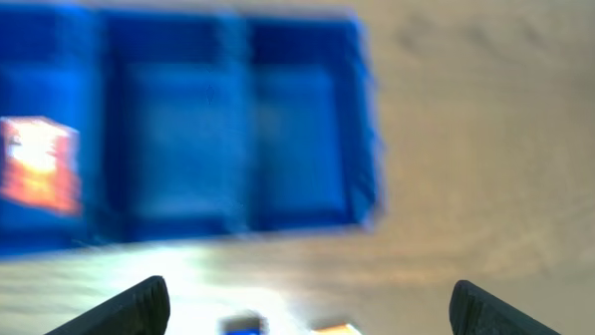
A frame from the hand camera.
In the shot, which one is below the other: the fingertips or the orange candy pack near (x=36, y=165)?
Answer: the fingertips
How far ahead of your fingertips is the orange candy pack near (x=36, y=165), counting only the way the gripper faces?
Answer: 0.141 m
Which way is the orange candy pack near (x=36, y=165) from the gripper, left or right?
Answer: left
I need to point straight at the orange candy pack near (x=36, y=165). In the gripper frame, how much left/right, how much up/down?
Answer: 0.214 m to the left, then 0.025 m down
